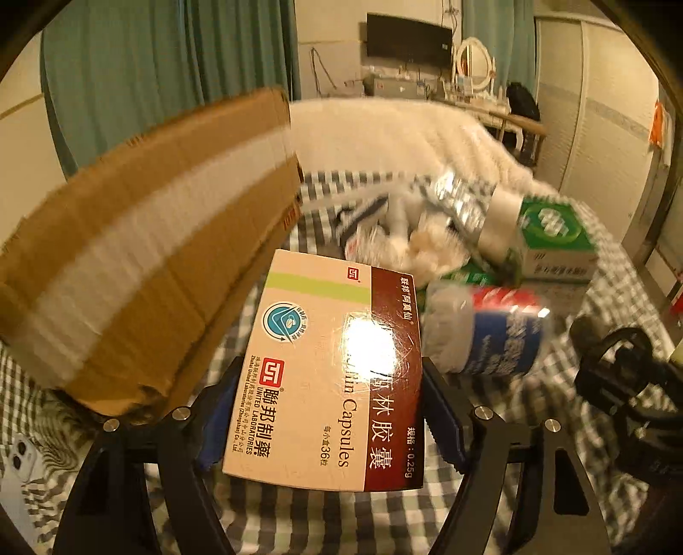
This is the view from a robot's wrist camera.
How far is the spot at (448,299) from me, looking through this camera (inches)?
5.8 in.
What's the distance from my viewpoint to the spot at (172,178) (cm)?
9.9 cm.
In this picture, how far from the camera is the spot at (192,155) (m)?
0.107 m.
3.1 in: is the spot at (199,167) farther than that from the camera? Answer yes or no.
Yes.
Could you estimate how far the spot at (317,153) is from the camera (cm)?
36.2 cm.
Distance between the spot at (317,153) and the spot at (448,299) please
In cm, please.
31.9 cm.
